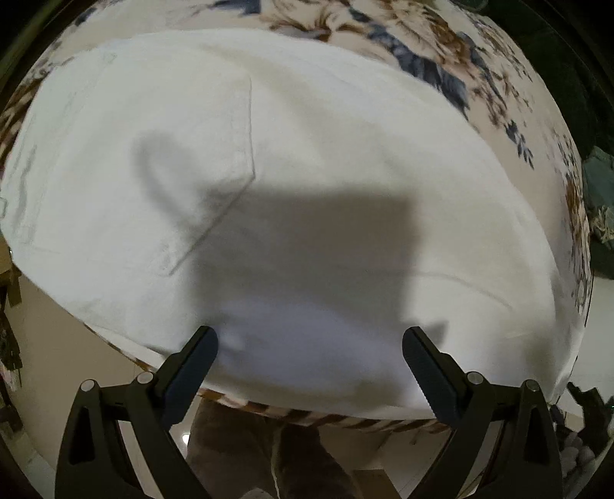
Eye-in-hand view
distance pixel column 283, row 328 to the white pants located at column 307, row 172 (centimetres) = 8.8
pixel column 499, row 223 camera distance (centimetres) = 15.3
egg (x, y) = no egg visible
